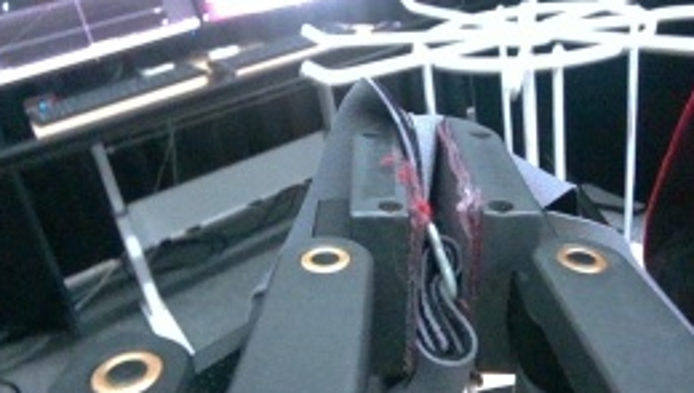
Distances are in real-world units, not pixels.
Can you estimate how far pixel x=100, y=132 is from pixel x=289, y=153? Tell me briefly.
Answer: Just about 0.95 m.
which is deeper pixel x=100, y=132 or pixel x=188, y=220
Tell me briefly.
Answer: Looks like pixel x=188, y=220.
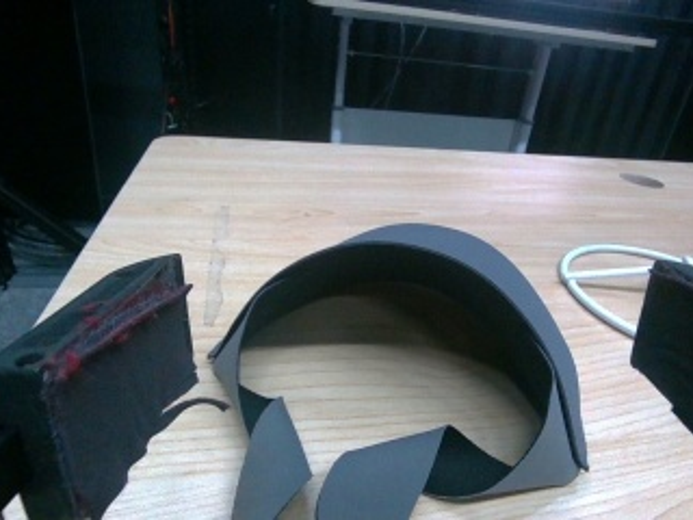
Can you estimate how far pixel x=421, y=137 is from pixel x=289, y=473? Tell me briefly.
Answer: Just about 1.81 m.
which is deeper pixel x=583, y=362 or pixel x=40, y=92
Tell me briefly.
Answer: Looks like pixel x=40, y=92.
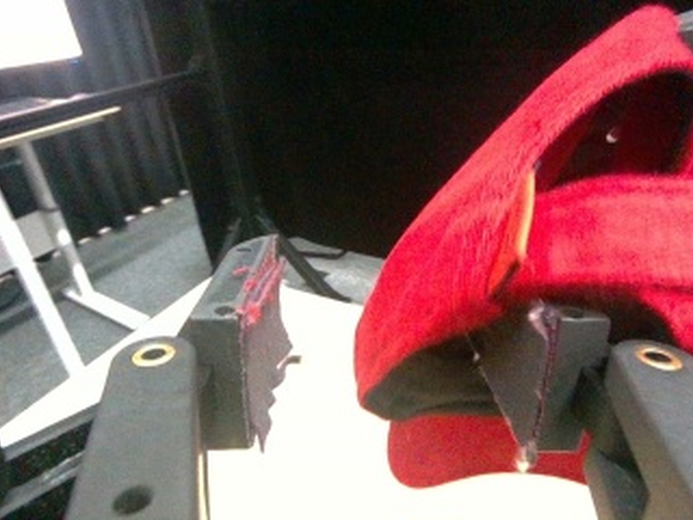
Can you estimate how far pixel x=668, y=384 is from pixel x=250, y=484? Tell me briefly.
Answer: Just about 0.40 m.
which is deeper pixel x=273, y=111 or pixel x=53, y=276
Tell me briefly.
Answer: Looks like pixel x=53, y=276.
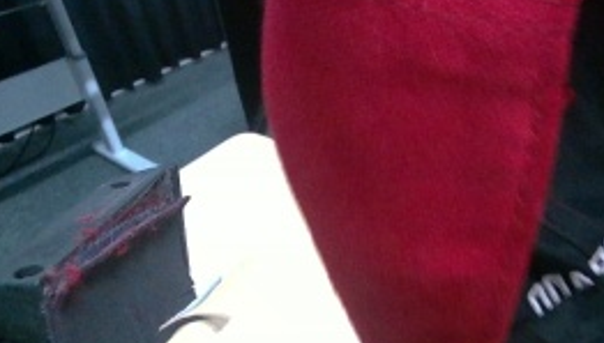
Can you estimate how far pixel x=40, y=88 is from pixel x=185, y=63? Tell me briefly.
Answer: Just about 0.97 m.
which is deeper pixel x=478, y=8 or pixel x=63, y=125
Tell me briefly.
Answer: Looks like pixel x=63, y=125.
